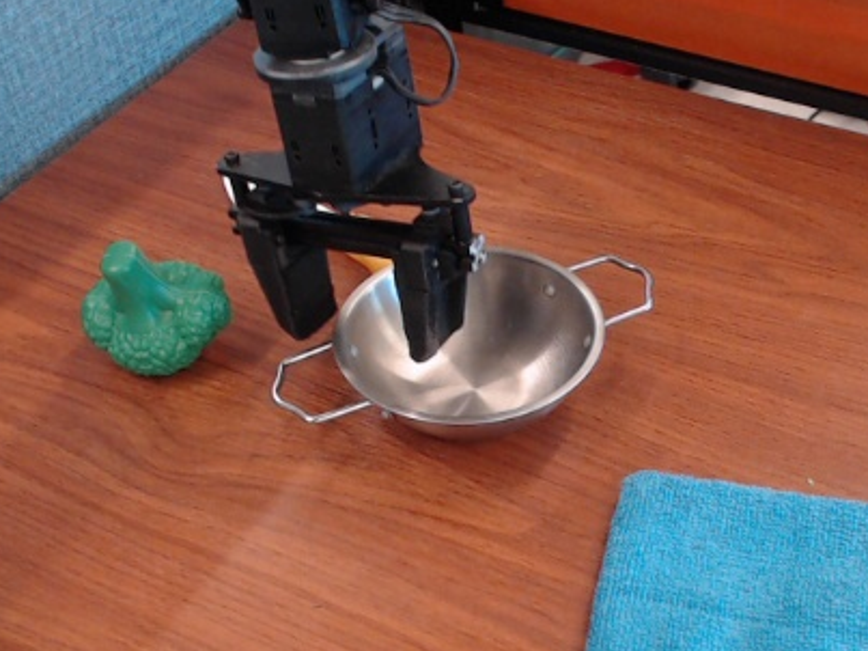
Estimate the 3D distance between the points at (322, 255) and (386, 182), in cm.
6.3
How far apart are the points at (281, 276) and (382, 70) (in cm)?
8.7
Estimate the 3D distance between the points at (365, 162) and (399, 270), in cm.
3.8
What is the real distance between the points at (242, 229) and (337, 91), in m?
0.076
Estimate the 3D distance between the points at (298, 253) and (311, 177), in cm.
4.6
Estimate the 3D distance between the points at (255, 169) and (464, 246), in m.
0.083
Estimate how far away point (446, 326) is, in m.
0.484
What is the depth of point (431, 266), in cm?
44.6
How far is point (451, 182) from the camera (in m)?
0.446
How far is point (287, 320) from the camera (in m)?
0.492
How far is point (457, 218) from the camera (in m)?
0.442
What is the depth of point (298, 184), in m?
0.450
